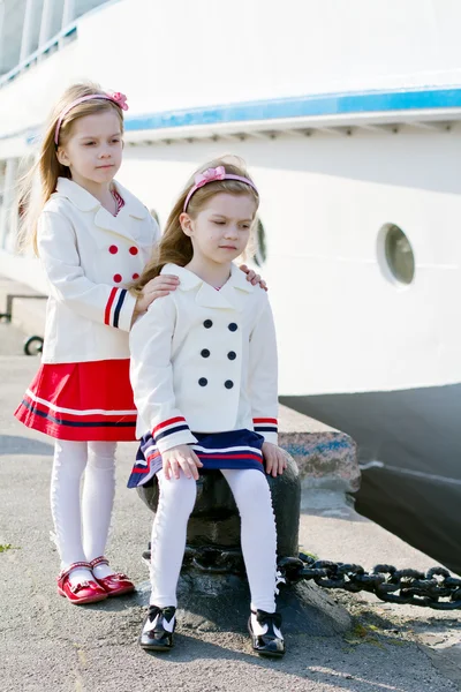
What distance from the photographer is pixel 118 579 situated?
3.02 meters

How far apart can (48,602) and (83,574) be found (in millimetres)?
125

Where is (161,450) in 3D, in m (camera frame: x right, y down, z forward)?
(-0.18, 0.27, 2.66)

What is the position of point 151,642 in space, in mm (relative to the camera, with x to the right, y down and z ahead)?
(-200, 752, 2578)

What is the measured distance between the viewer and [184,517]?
8.76ft

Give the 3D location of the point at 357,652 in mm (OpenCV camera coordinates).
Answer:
(338, 813, 2703)

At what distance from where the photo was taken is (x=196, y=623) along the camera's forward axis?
2.76 meters

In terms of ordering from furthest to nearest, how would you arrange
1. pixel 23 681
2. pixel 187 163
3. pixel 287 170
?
pixel 187 163
pixel 287 170
pixel 23 681

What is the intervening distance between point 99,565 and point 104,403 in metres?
0.50

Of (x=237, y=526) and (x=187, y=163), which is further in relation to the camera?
(x=187, y=163)

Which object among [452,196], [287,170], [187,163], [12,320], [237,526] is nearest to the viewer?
[237,526]

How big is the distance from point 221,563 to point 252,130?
4043 millimetres

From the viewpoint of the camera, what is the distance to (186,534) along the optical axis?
2.79m

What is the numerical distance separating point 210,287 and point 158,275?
0.21 m

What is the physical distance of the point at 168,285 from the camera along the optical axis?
277 centimetres

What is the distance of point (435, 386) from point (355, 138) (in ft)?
4.62

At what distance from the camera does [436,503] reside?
638cm

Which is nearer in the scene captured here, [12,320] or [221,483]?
[221,483]

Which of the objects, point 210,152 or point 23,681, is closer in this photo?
point 23,681

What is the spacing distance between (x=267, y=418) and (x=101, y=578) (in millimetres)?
700

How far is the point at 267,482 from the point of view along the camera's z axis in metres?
2.87

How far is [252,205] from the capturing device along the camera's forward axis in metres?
2.82

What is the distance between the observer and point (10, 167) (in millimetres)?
15070
